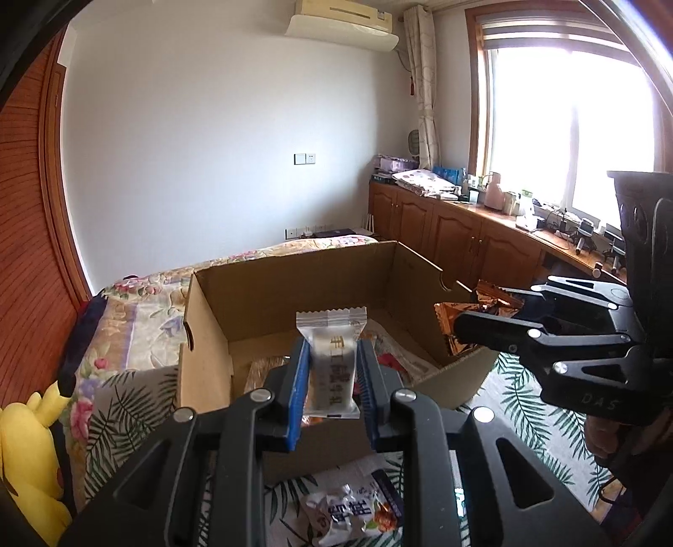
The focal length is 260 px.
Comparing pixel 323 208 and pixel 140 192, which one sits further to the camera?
pixel 323 208

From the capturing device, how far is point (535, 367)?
88mm

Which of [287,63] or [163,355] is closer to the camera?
[163,355]

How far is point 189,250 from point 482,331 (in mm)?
1997

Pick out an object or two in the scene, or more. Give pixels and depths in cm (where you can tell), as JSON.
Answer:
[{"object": "white wrapped snack bar", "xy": [330, 358], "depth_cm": 11.5}, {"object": "open cardboard box", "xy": [290, 290], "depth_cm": 35.4}, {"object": "white-and-purple snack packet", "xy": [358, 513]}, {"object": "yellow plush toy", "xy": [30, 463]}]

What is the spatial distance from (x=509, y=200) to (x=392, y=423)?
1679 mm

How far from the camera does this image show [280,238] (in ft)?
6.641

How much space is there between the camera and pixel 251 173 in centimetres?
168.0

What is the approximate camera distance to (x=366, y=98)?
172.5cm

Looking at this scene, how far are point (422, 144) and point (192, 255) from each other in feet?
6.402

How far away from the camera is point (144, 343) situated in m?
0.618

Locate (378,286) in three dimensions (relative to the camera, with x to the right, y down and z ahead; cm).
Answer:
(7.1, 1.1, 41.3)

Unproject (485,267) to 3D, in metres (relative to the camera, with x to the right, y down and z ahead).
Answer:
(0.840, -0.064, 1.268)

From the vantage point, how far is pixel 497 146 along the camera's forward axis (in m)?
1.409

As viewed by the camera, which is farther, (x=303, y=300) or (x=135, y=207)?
(x=135, y=207)

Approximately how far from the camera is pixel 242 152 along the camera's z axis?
5.174 ft

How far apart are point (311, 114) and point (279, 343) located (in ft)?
6.022

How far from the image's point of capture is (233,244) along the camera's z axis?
186.9cm
